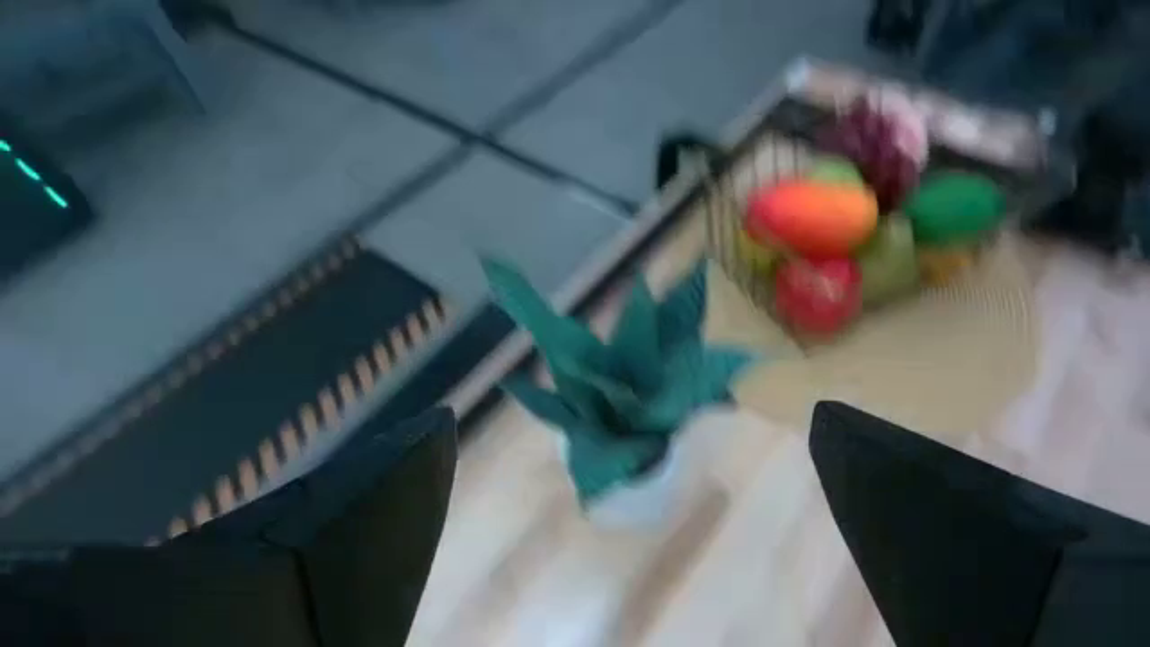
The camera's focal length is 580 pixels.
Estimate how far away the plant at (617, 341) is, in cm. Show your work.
Actual size ≈ 13.9 cm
Edges: (511, 395), (705, 297)
Apparent size = sqrt((705 - 511)^2 + (395 - 297)^2) = 217 px
Depth = focal length * actual size / apparent size = 580 * 13.9 / 217 = 37.2 cm
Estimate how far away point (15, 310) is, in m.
2.025
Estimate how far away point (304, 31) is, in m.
3.254
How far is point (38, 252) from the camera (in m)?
2.196
